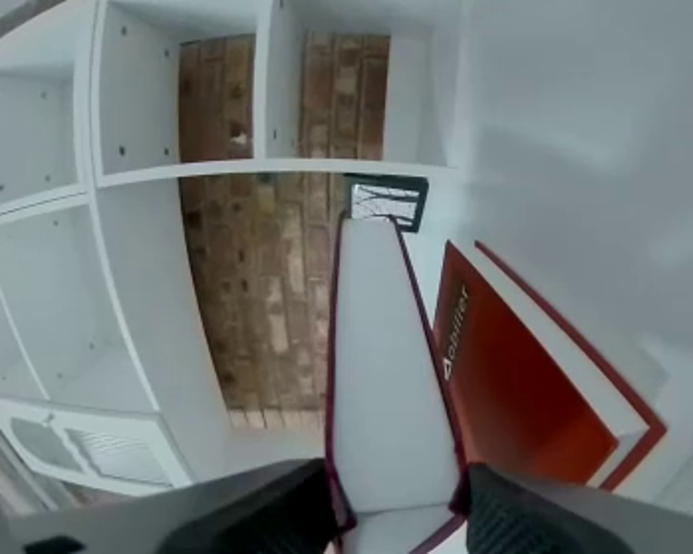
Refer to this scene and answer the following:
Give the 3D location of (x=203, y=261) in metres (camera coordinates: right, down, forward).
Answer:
(-0.354, -0.044, 0.740)

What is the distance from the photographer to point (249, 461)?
709mm

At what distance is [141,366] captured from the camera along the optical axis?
0.48 m

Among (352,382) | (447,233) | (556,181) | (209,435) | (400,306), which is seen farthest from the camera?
(209,435)

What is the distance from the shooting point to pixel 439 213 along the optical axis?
452 millimetres

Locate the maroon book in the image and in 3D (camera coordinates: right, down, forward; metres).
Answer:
(392, 348), at (0.017, 0.028, 0.114)

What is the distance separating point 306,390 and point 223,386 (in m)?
0.26

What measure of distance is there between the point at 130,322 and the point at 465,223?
0.53 m

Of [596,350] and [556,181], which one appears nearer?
[596,350]

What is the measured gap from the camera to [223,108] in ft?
2.05

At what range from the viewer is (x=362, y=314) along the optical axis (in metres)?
0.13

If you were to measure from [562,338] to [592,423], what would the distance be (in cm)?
6.2

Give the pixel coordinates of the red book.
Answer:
[537,378]

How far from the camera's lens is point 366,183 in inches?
21.51

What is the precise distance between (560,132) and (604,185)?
0.06m

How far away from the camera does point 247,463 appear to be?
0.70 metres

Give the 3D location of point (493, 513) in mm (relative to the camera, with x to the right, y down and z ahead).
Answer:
(40, 67, 62)

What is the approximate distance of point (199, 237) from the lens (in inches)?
28.38

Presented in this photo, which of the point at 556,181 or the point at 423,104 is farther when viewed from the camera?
the point at 423,104
